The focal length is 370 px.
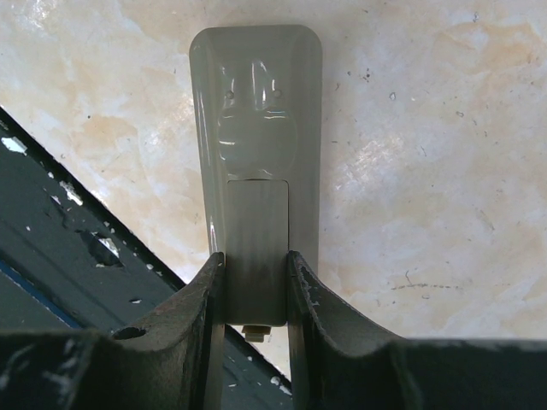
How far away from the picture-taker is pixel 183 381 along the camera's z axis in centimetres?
5.6

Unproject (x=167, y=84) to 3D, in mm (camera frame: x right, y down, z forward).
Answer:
(-44, -50, 153)

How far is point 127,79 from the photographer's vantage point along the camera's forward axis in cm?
15.3

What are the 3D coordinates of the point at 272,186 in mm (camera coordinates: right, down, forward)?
(-1, -7, 140)

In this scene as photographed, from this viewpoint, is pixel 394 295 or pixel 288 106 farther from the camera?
pixel 394 295

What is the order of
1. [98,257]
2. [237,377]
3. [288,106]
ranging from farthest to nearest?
[237,377] → [98,257] → [288,106]

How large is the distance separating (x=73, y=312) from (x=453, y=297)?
20.2cm

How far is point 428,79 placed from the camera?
0.147 m

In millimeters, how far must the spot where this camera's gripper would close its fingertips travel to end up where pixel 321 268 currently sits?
47

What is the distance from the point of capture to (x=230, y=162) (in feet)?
0.458

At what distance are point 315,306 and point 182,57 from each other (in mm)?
113

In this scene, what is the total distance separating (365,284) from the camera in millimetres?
187

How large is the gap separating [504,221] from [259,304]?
0.393ft

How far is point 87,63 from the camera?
15.1cm

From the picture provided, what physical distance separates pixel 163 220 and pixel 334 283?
9.1cm

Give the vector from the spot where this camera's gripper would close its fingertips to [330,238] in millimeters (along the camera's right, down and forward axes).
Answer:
(33, -5, 29)

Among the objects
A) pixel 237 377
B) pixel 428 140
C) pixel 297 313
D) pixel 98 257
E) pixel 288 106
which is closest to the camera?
pixel 297 313

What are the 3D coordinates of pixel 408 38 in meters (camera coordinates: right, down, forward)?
(0.051, -0.064, 0.141)

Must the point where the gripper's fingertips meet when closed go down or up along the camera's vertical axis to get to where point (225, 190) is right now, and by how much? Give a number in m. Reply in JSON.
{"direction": "up", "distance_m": 0.027}

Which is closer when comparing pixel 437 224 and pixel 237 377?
pixel 437 224

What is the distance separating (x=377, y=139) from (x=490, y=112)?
4.6 cm

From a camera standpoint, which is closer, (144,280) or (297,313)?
(297,313)

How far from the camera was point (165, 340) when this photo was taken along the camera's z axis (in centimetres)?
6.6

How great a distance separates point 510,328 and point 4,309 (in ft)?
0.889

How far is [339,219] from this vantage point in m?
0.173

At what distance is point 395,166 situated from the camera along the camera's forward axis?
0.530ft

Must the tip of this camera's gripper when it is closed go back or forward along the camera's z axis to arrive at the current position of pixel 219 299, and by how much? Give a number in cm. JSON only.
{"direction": "back", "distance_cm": 5.3}
